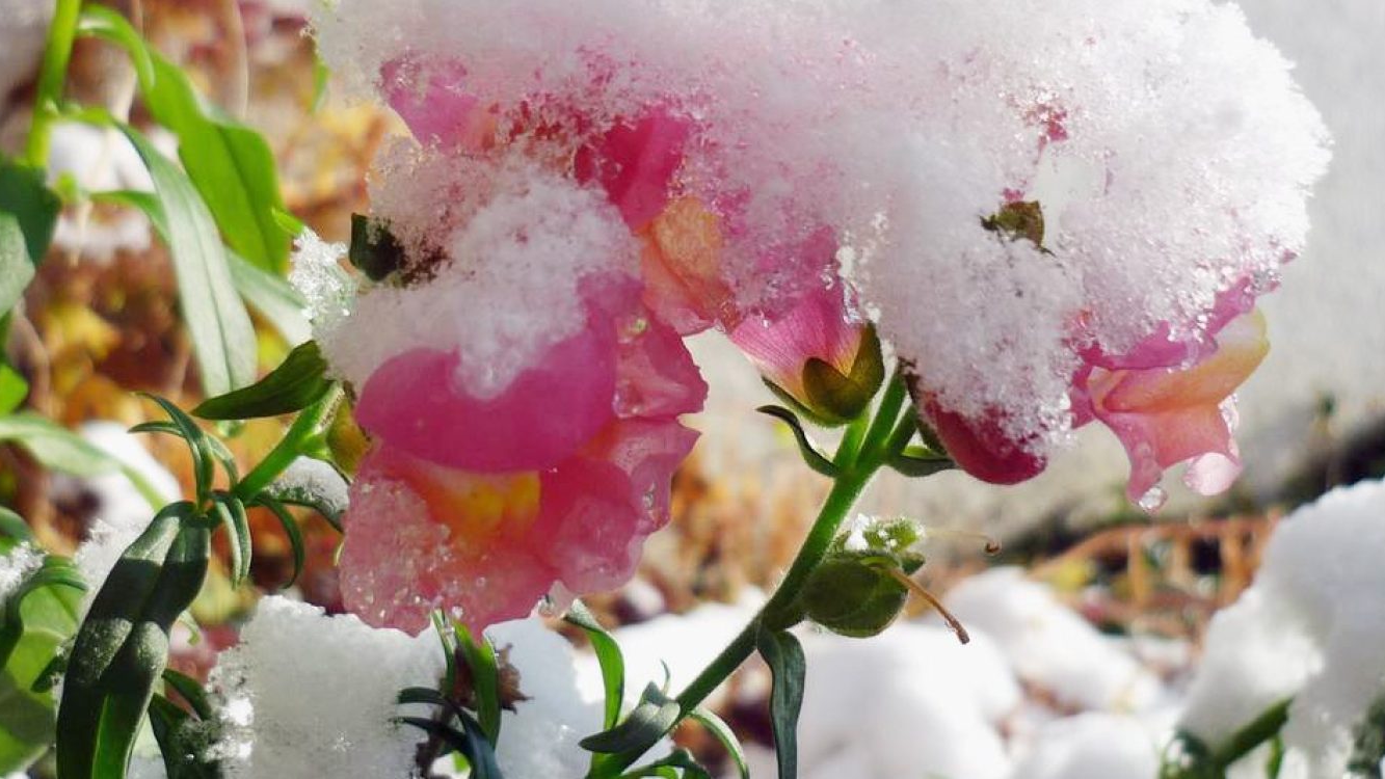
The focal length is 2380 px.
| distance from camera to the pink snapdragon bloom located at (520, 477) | 0.193 meters. |
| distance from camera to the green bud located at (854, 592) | 0.218 meters. |
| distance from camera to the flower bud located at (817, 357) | 0.208 meters. |
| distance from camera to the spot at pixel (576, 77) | 0.194 meters. |
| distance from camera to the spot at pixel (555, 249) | 0.189 meters. |
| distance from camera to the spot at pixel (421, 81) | 0.197 meters. |
